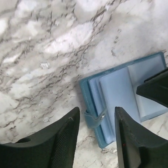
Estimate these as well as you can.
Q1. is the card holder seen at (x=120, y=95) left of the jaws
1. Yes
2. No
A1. 2.

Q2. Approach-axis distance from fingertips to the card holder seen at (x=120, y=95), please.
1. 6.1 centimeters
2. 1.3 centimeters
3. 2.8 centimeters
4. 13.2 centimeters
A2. 1.

